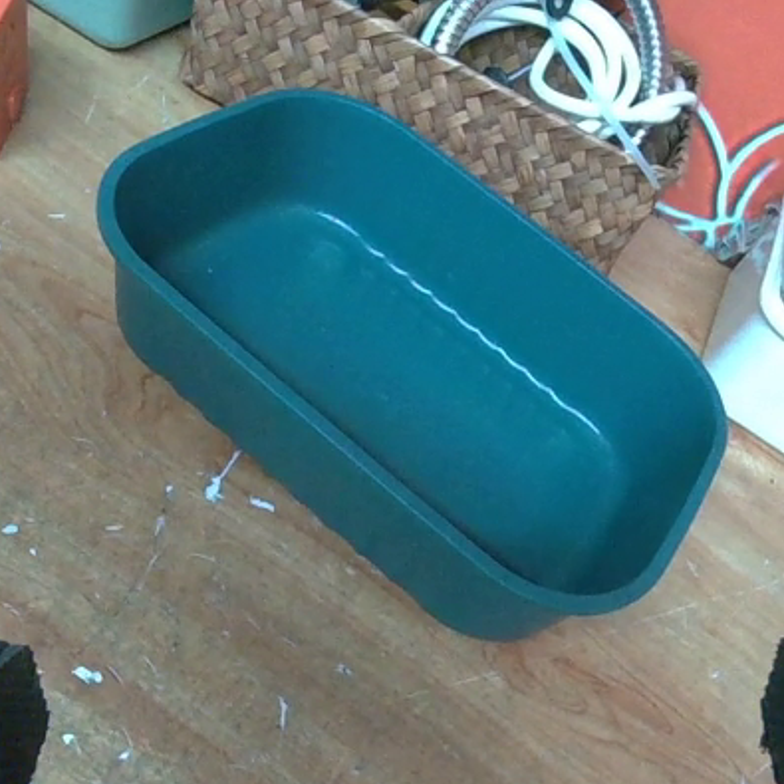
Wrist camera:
Query: The teal bin near (503, 431) length? Roughly is fine. Reply in plain English.
Result: Somewhere around 241 mm.
Query: How far back from the lens is the teal bin near (503, 431)? Roughly is fine. Reply in plain English.
Result: It's 351 mm away.
